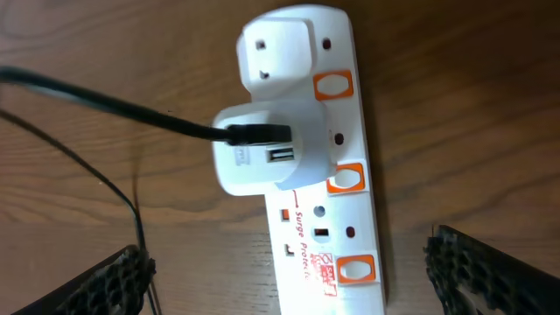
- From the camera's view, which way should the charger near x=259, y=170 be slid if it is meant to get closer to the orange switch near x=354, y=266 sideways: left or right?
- right
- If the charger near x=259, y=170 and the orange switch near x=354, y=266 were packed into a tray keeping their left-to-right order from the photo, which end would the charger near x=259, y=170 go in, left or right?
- left
